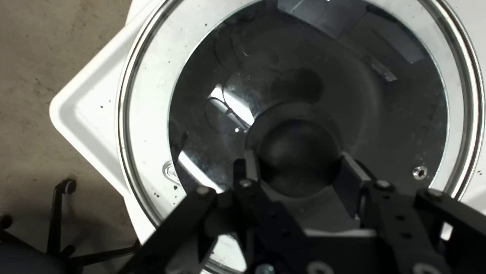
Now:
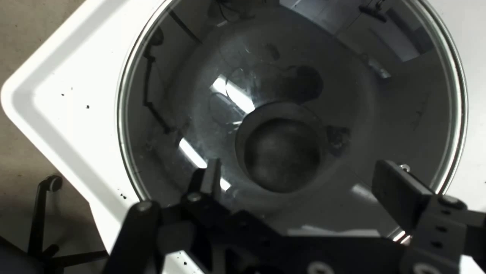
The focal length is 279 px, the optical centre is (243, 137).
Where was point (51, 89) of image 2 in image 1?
[92, 102]
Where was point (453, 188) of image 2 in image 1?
hidden
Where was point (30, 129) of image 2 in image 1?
[75, 138]
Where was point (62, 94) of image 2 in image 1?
[101, 106]
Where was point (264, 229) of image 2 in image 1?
on the gripper
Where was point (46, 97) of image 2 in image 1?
[87, 109]
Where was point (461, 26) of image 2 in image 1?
hidden
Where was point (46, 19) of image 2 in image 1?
[56, 29]
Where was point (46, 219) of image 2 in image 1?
[62, 221]
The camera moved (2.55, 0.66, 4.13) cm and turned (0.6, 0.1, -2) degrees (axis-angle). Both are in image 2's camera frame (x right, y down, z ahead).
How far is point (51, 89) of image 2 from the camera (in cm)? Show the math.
Same point in image 1: (92, 102)
Lens distortion: small
Corrected for the turn = (92, 102) rotated by (-0.6, -0.1, 2) degrees = (93, 100)
Shift in x = 93 - 51 = 42 px
Pixels from centre = 93 - 243 = -150 px
Depth = (focal length * move right - pixels from centre * move ahead) / shift = (279 * 2.55 - (-150) * 4.13) / 42 = (711.45 - (-619.5)) / 42 = 1330.95 / 42 = 31.7 cm
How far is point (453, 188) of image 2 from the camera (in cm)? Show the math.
Same point in image 1: hidden, so can't triangulate
Estimated depth ~ 30.5 cm
